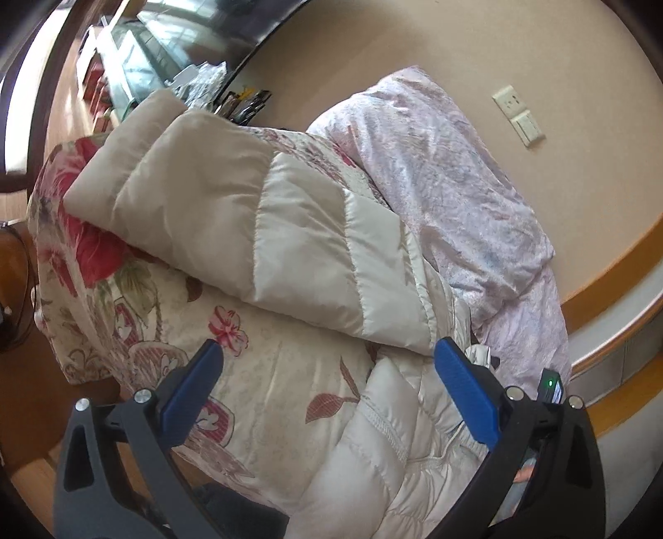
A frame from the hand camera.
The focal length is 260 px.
Query: Give a pixel on a bed, and its distance along the optical axis in centimeters.
Result: <136, 299>, 11 cm
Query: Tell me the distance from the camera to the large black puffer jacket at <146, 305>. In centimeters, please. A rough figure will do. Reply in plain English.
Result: I can't tell, because I don't see any large black puffer jacket.
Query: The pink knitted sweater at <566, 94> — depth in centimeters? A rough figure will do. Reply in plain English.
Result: I don't see the pink knitted sweater anywhere in the frame.
